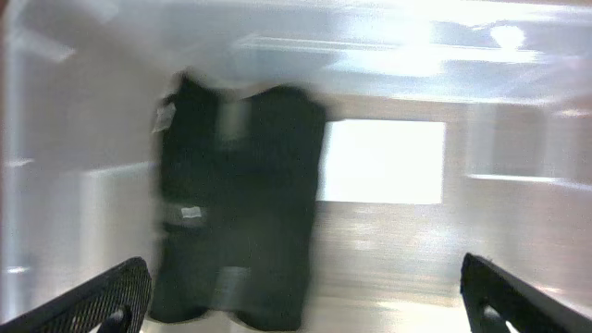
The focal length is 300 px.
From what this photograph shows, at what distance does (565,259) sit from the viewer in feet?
0.863

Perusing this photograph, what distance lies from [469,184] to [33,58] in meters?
0.305

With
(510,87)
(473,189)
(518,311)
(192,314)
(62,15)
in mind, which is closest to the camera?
(518,311)

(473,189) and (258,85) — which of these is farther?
(473,189)

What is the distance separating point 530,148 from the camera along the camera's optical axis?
0.259 metres

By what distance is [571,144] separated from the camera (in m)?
0.259

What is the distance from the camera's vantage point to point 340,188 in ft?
0.853

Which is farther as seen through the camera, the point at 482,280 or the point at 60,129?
the point at 60,129

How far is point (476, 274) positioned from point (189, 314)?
0.193 m

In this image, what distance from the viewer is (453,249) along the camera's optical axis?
0.856 ft

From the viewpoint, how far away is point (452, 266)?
0.858ft

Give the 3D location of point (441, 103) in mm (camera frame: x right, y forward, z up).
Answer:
(127, 256, 53)

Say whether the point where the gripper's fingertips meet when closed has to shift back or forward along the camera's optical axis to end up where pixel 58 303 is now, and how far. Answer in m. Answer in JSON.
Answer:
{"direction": "back", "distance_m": 0.029}

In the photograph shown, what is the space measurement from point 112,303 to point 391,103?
239 millimetres

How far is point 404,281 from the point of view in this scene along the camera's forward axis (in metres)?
0.262

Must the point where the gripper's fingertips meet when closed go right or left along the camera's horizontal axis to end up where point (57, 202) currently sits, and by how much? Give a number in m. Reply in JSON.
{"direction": "left", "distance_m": 0.119}

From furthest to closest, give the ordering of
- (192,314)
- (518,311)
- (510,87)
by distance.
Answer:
(510,87) > (192,314) > (518,311)

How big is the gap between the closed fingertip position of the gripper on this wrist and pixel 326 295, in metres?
0.192

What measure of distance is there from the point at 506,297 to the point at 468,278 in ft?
0.055

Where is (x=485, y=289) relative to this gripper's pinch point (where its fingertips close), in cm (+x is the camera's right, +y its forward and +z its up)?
(5.3, -1.4, 0.1)

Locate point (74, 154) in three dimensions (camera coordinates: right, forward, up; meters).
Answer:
(-0.116, 0.158, 0.006)

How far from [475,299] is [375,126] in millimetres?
187

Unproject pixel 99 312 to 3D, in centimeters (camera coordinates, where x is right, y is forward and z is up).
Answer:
(-4.7, 7.3, -3.6)

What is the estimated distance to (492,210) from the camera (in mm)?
261

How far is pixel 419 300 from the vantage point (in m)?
0.263

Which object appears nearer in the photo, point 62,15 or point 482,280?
point 482,280
